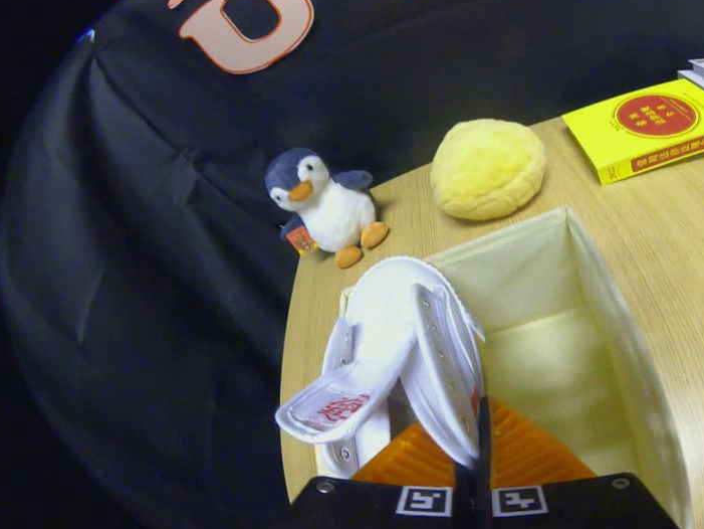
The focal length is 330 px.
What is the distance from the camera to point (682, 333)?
0.190 meters

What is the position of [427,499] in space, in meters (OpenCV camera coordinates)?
(0.012, 0.068, 0.062)

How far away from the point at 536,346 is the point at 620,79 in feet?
2.048

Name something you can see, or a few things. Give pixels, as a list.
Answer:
- open box [622,333]
- white shoe [411,343]

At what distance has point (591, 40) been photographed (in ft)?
1.152

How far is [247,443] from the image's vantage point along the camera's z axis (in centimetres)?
78.5

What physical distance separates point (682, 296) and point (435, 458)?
0.326m

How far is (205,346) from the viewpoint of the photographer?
87.8cm

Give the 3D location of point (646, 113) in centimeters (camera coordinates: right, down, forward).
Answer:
(40.2, -27.3, 28.9)

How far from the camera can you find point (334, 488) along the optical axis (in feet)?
0.234

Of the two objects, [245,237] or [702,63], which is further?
[245,237]

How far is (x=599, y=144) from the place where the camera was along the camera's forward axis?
334 mm

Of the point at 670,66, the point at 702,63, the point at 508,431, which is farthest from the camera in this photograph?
the point at 670,66

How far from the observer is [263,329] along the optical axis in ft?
3.395

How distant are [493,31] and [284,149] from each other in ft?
1.896

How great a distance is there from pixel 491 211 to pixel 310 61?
532 mm

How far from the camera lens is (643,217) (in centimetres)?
27.9
